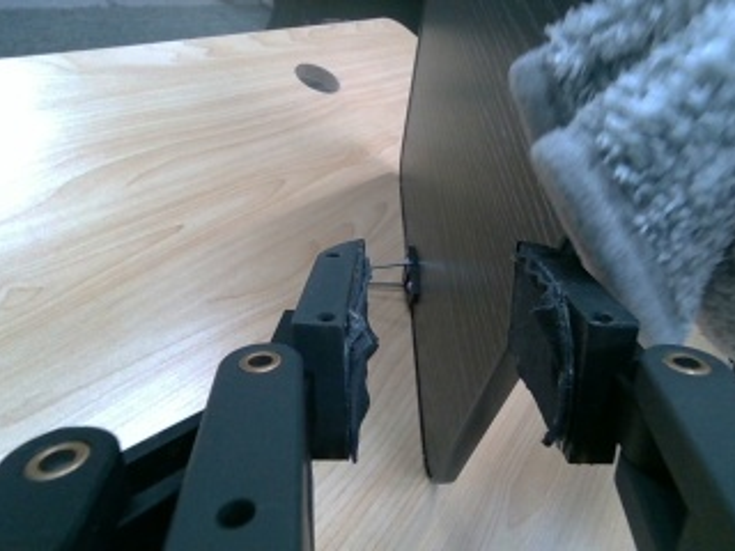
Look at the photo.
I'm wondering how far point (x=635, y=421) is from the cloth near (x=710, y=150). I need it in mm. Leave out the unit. 59
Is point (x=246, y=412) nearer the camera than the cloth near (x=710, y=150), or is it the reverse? point (x=246, y=412)
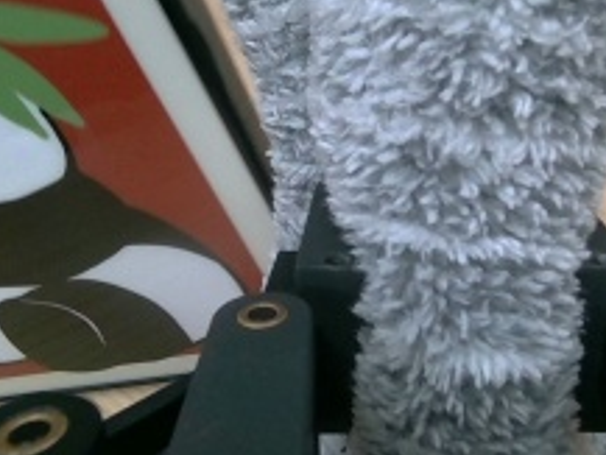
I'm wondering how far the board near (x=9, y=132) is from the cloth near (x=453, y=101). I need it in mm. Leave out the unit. 100
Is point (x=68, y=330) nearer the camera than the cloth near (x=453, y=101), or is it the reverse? cloth near (x=453, y=101)
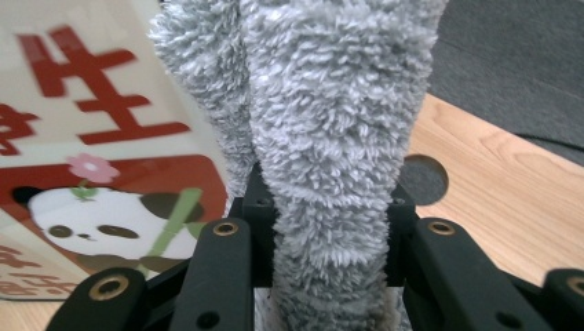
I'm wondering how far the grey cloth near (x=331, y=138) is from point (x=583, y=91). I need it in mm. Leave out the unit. 1273
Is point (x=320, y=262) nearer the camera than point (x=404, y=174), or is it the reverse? point (x=320, y=262)
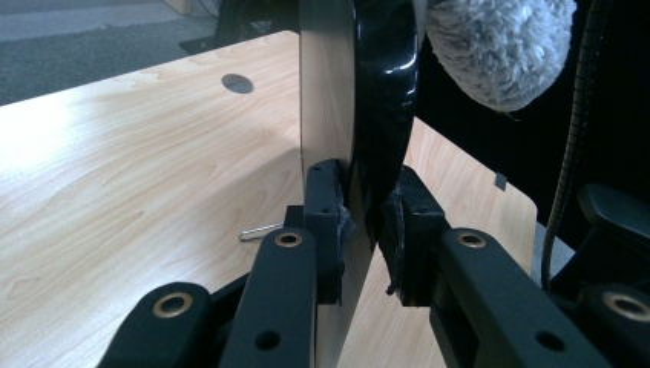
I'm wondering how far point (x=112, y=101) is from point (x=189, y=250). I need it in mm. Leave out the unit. 220
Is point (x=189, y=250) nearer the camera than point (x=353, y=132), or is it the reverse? point (x=353, y=132)
